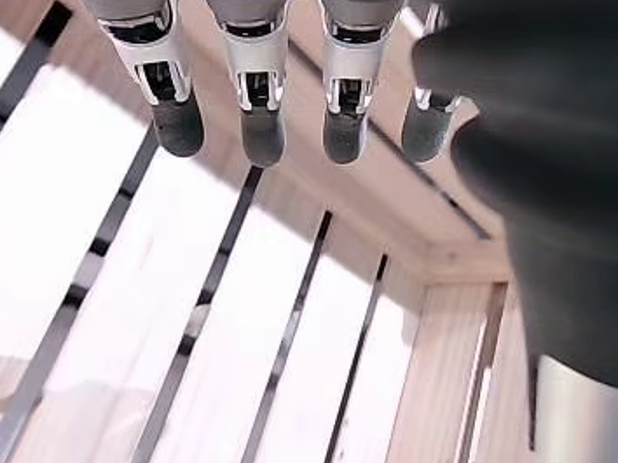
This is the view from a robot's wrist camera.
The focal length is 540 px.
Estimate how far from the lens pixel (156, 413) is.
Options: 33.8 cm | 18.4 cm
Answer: 33.8 cm
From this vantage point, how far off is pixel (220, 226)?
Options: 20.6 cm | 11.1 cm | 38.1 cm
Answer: 38.1 cm
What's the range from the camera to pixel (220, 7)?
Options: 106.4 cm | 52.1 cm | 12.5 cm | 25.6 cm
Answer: 12.5 cm
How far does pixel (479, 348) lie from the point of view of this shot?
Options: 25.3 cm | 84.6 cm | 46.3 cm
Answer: 46.3 cm
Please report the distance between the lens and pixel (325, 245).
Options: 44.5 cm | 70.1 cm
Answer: 44.5 cm
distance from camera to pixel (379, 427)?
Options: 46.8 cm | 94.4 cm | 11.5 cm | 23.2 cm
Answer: 46.8 cm
